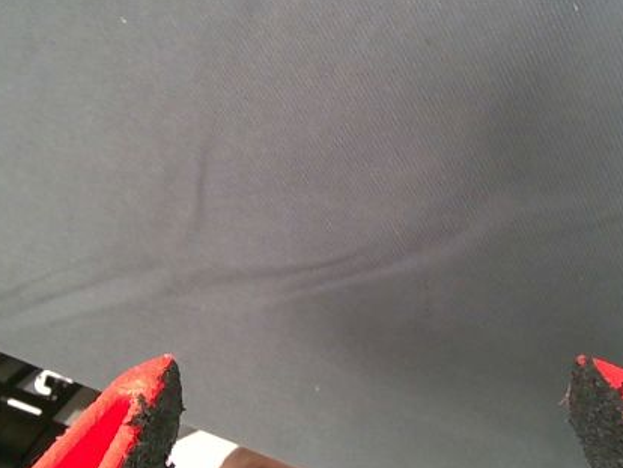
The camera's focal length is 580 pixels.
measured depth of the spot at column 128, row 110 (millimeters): 171
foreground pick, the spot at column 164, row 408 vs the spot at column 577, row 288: spot at column 164, row 408
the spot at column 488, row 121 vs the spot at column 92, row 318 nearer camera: spot at column 488, row 121
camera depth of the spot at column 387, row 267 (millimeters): 181
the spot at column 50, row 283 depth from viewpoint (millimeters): 199
